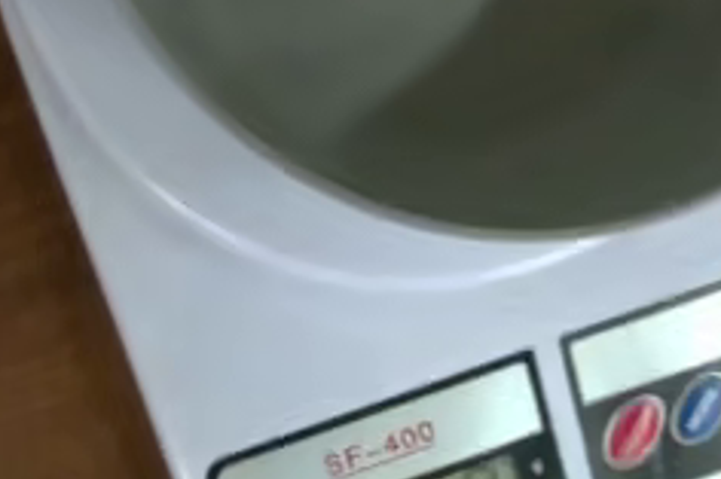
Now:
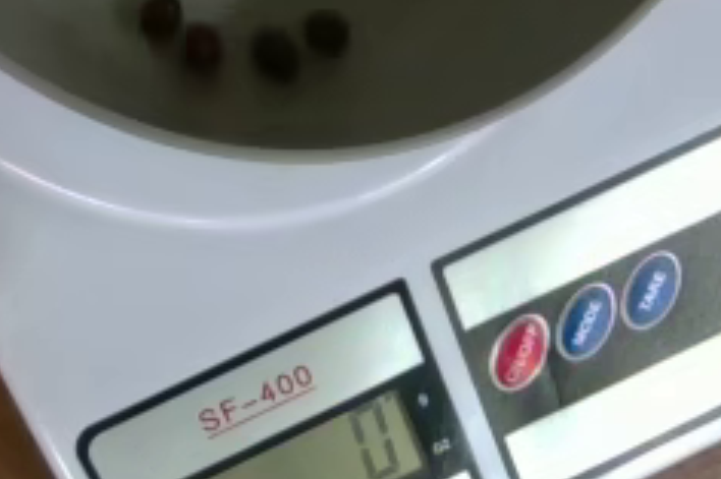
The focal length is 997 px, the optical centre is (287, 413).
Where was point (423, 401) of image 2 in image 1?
[537, 467]
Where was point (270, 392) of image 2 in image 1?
[393, 443]
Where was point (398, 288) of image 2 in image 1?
[526, 357]
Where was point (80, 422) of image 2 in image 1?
[213, 452]
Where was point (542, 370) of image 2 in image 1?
[653, 450]
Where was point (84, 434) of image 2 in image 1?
[214, 464]
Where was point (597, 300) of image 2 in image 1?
[714, 388]
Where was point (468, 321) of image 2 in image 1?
[589, 396]
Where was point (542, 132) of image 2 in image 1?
[679, 224]
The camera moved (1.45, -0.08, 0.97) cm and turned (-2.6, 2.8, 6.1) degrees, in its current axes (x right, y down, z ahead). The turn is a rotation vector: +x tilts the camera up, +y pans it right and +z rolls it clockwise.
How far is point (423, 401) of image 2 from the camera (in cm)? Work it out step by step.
In image 1: (537, 467)
Lens distortion: small
With the camera's turn undone = (537, 467) rotated by (2.6, -2.8, -6.1) degrees = (488, 397)
Parallax in x = 488 - 423 = 65 px
Pixels from centre = 488 - 287 = 201 px
Depth = (focal length * move right - pixels from centre * move ahead) / parallax = (997 * 1.45 - 201 * 0.97) / 65 = (1445.65 - 194.97) / 65 = 1250.68 / 65 = 19.2 cm
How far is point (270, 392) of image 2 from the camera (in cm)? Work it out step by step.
In image 1: (393, 443)
Lens distortion: small
With the camera's turn undone = (393, 443) rotated by (2.6, -2.8, -6.1) degrees = (344, 389)
Parallax in x = 344 - 270 = 74 px
Pixels from centre = 344 - 287 = 57 px
Depth = (focal length * move right - pixels from centre * move ahead) / parallax = (997 * 1.45 - 57 * 0.97) / 74 = (1445.65 - 55.29) / 74 = 1390.36 / 74 = 18.8 cm
